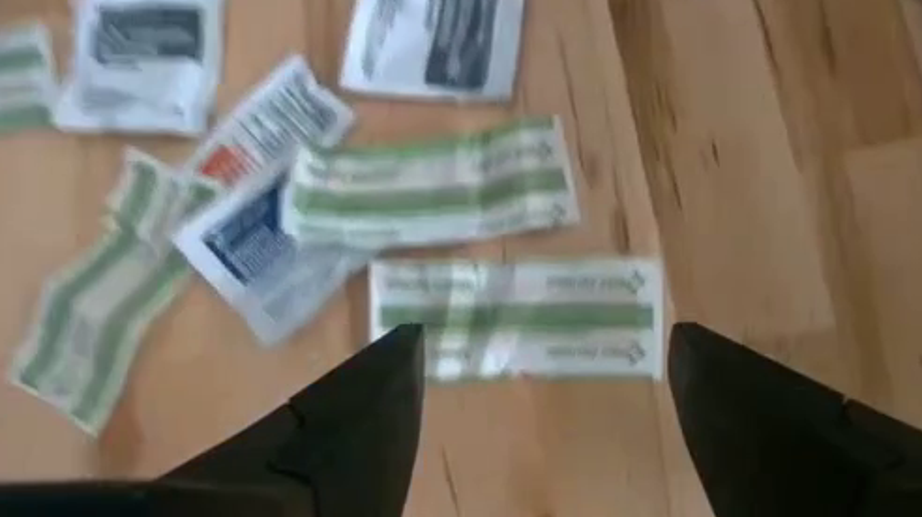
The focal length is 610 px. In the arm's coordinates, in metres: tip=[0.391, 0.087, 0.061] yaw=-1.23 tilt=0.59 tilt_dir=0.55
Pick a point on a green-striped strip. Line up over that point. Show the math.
Green-striped strip: at (516, 317)
Where the gripper would land: (567, 355)
Offset right in the picture ≈ -0.014 m
Offset up in the picture ≈ 0.011 m
Picture right, in the arm's axes = (cos(yaw), sin(yaw)) = (cos(-1.23), sin(-1.23)) = (0.334, -0.942)
Picture up, in the arm's axes = (-sin(yaw), cos(yaw)) = (0.942, 0.334)
Move = offset right × picture right + offset up × picture up = -0.014 × (0.334, -0.942) + 0.011 × (0.942, 0.334) = (0.006, 0.017) m
Goal = tip + move = (0.391, 0.087) + (0.006, 0.017) = (0.397, 0.104) m
Distance to move = √(0.006² + 0.017²) = 0.018 m
Lined up already (within 0.02 m)? 0.018 < 0.02, so yes
